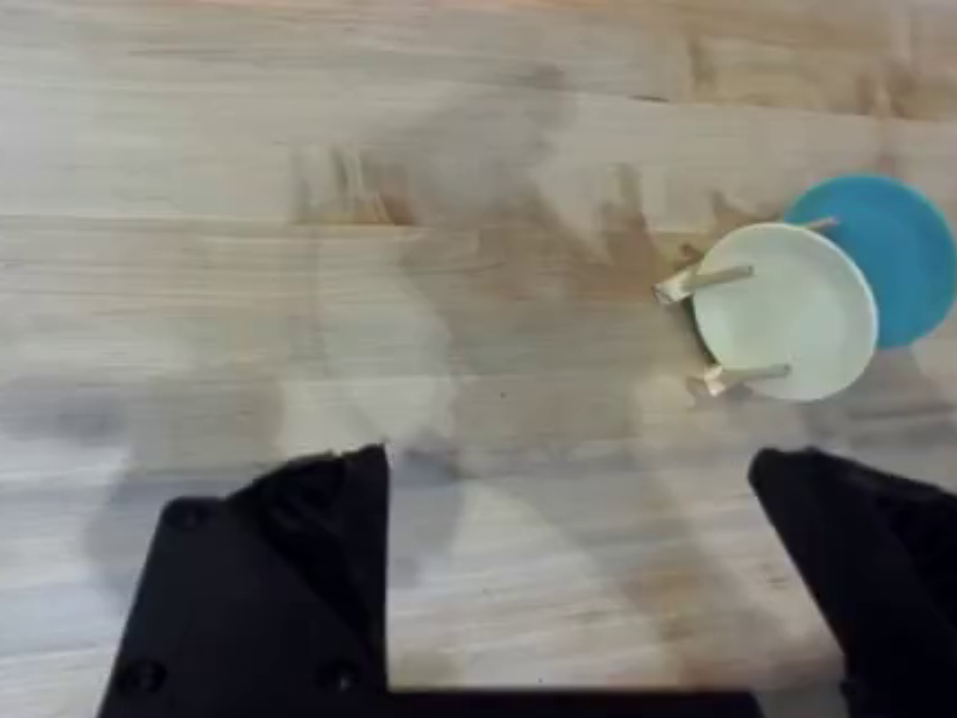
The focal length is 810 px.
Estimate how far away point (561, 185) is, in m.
0.52
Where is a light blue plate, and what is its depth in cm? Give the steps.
Pixel: (893, 236)
Endpoints: (835, 177), (940, 323)
Apparent size = sqrt((940 - 835)^2 + (323 - 177)^2) = 180 px
Actual size: about 10.8 cm
Distance = focal length * actual size / apparent size = 810 * 10.8 / 180 = 48.6 cm
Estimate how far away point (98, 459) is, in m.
0.43
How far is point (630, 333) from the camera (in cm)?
53.6
